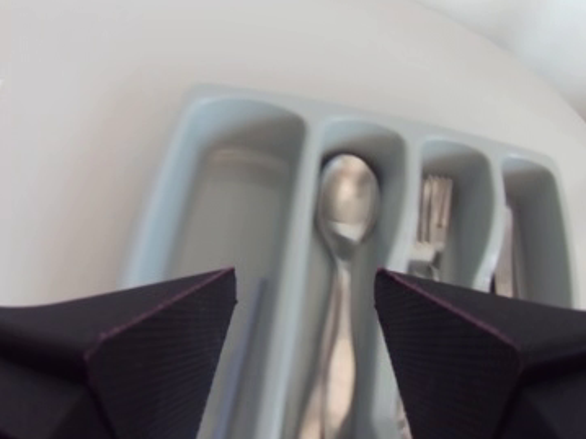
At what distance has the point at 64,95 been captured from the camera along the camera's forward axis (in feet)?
0.945

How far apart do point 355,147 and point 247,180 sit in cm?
8.0

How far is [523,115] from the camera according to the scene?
0.339 metres

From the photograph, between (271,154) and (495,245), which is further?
(271,154)

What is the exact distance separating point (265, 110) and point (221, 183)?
0.209 ft

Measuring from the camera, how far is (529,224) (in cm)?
25.1

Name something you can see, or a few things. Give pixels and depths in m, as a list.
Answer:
- spoon [341, 281]: 0.235 m

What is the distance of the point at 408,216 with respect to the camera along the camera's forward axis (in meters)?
0.216

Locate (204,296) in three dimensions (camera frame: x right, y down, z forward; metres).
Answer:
(-0.024, 0.021, 0.096)

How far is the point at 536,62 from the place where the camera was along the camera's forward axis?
0.472 metres

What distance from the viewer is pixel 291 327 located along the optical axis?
0.584ft

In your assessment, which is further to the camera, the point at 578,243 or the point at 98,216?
the point at 578,243

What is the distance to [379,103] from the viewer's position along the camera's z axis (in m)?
0.317

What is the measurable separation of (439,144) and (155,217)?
18.5 cm

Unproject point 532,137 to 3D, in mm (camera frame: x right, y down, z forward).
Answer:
(253, -80, 326)

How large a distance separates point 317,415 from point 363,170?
163 mm

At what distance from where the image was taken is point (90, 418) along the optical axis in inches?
1.85
